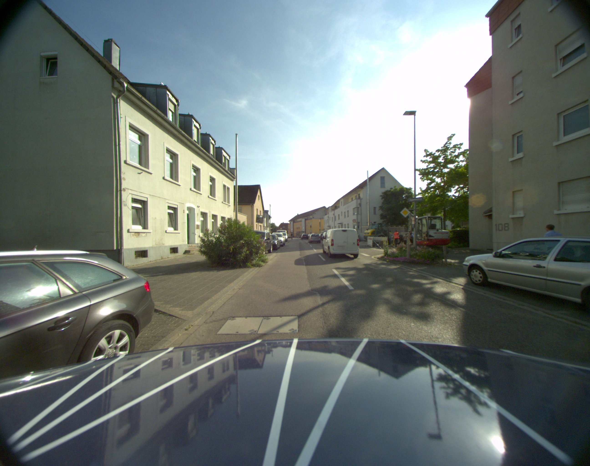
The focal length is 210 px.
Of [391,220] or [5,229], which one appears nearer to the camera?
[5,229]

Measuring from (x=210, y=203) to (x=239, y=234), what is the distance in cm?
916

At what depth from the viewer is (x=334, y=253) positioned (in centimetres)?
1159

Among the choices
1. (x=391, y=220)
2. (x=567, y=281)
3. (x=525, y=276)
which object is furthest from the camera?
(x=391, y=220)

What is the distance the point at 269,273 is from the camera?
344 inches

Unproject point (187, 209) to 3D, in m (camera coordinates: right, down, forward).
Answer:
(-7.63, -1.80, 14.55)

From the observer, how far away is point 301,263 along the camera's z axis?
11191 millimetres

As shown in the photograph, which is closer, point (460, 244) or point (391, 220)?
point (460, 244)

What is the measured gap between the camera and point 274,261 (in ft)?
41.3

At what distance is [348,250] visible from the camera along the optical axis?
1151cm

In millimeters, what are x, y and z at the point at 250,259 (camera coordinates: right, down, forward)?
(-2130, 1139, 9716)

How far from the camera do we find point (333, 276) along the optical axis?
8.20 meters

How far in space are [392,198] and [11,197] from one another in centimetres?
3815

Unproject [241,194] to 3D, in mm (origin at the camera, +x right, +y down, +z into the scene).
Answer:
(-9198, -6836, 35136)

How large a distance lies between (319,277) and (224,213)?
595 inches

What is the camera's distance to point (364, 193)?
38379mm

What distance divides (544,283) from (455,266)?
686cm

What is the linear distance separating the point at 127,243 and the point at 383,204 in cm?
3660

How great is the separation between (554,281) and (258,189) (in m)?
35.1

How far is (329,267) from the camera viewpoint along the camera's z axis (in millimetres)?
10415

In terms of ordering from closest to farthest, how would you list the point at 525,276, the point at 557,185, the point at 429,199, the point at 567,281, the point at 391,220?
1. the point at 567,281
2. the point at 525,276
3. the point at 557,185
4. the point at 429,199
5. the point at 391,220

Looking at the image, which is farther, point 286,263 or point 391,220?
point 391,220

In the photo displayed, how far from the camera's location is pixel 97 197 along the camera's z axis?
8.39 meters
